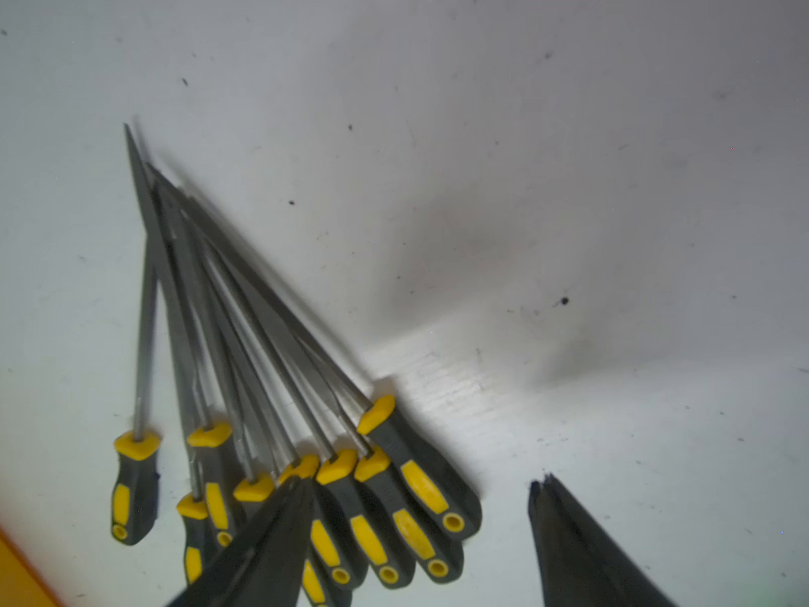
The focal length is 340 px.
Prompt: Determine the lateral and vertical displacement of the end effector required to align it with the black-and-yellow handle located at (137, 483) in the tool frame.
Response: Shift 13.4 centimeters left and 5.8 centimeters down.

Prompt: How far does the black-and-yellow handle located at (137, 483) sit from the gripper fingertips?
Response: It's 15.2 centimeters.

